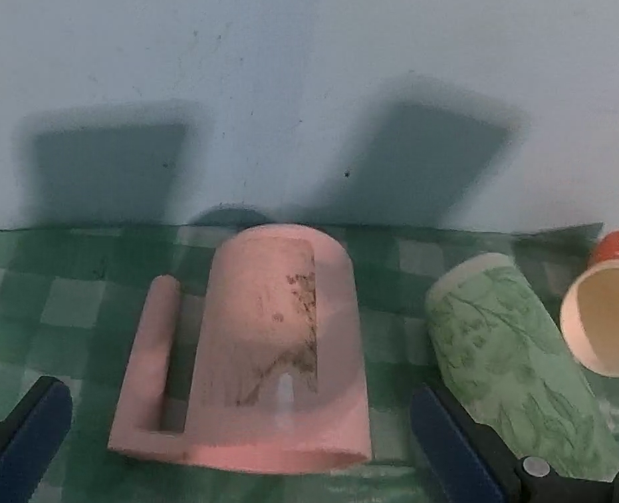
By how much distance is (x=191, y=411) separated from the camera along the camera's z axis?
132mm

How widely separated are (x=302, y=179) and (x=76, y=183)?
0.128 metres

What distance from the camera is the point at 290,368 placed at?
0.433ft

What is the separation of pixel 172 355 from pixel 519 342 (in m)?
0.167

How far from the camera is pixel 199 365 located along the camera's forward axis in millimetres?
141

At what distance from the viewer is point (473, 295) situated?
0.615 feet

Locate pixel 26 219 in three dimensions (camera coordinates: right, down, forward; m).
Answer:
(-0.177, -0.021, 0.213)

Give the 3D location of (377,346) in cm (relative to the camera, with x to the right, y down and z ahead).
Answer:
(3.8, 5.2, 22.0)

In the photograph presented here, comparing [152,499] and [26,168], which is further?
[26,168]

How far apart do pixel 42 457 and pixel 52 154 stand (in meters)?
0.166

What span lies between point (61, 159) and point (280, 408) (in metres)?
0.169

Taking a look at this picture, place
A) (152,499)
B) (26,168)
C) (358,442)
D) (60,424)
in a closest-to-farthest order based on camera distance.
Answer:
(60,424) → (358,442) → (152,499) → (26,168)

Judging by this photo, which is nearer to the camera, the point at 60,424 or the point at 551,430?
the point at 60,424

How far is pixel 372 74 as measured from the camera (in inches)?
6.89

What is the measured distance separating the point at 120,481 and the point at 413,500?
142 millimetres

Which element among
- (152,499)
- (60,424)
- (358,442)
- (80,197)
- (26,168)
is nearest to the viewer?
(60,424)

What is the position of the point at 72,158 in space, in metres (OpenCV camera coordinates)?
(-0.122, -0.051, 0.185)

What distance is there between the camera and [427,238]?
0.272 meters

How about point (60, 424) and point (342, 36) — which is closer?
point (60, 424)

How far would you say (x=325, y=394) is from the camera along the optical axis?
0.427ft

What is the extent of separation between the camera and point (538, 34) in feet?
0.520

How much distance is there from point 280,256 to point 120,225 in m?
0.125

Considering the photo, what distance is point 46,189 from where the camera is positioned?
0.198 meters
